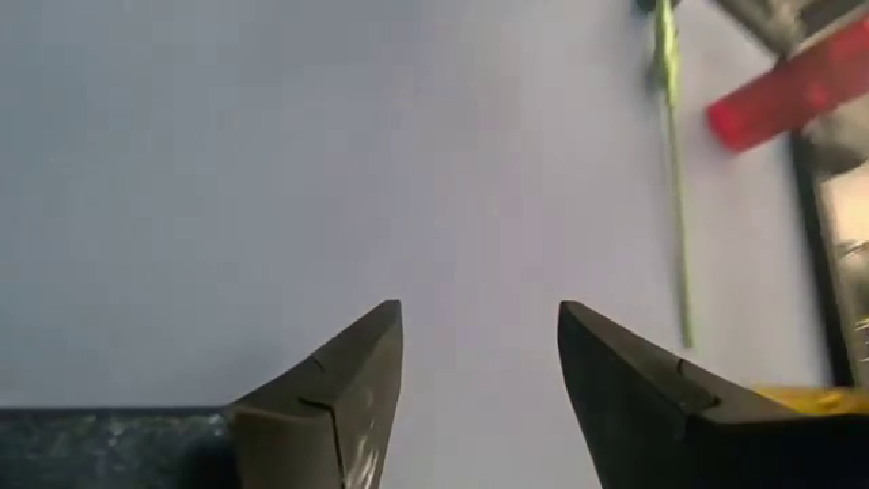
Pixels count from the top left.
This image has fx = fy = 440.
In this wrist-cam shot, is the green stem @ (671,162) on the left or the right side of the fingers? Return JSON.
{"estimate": "right"}
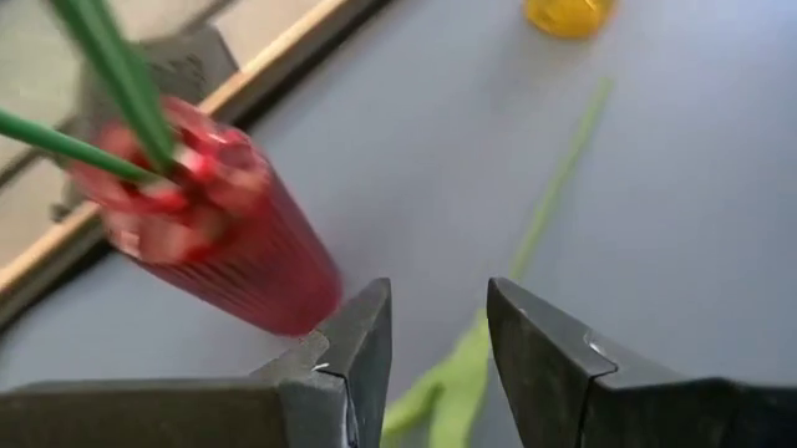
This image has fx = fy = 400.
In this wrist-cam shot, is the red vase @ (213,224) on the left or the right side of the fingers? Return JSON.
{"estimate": "left"}
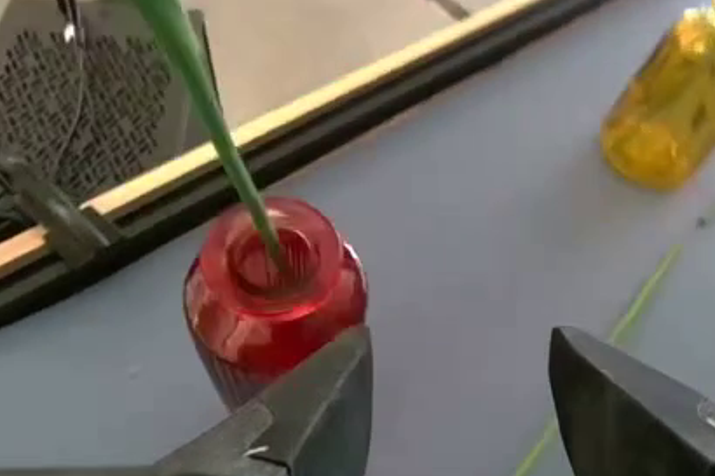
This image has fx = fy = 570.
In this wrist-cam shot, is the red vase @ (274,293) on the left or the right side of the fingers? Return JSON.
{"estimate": "left"}
